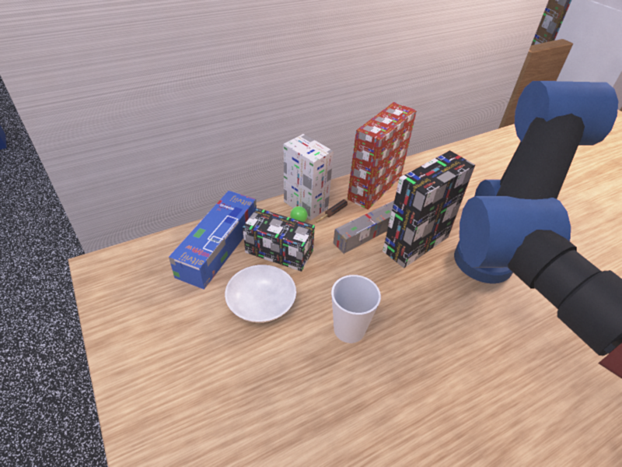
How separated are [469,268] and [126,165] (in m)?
0.93

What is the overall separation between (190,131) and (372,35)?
614mm

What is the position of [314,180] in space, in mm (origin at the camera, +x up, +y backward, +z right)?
(115, -935, 8)

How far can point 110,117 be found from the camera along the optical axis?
1.09m

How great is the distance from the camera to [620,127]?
1.39m

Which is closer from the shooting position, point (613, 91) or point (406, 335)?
point (613, 91)

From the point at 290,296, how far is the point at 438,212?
34.0 centimetres

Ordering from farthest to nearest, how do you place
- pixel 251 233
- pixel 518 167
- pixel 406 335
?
pixel 251 233
pixel 406 335
pixel 518 167

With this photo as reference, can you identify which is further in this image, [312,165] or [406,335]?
[312,165]

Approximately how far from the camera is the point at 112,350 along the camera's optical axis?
75.6cm

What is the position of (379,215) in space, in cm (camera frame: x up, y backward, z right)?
(3.9, -96.7, 15.2)

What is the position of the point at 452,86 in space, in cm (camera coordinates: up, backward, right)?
(55.2, -162.4, 53.2)

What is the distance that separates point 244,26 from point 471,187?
717 mm

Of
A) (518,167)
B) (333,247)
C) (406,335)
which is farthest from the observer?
(333,247)

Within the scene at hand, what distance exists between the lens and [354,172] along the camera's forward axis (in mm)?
1008

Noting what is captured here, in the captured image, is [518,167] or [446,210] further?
[446,210]

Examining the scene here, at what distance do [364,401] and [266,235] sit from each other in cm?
35.9

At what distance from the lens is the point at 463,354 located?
2.557ft

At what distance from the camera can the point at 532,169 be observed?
585 millimetres

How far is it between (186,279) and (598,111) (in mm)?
750

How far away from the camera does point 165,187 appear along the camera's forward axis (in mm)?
1304

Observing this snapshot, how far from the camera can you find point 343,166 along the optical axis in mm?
1617

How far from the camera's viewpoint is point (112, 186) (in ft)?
3.99
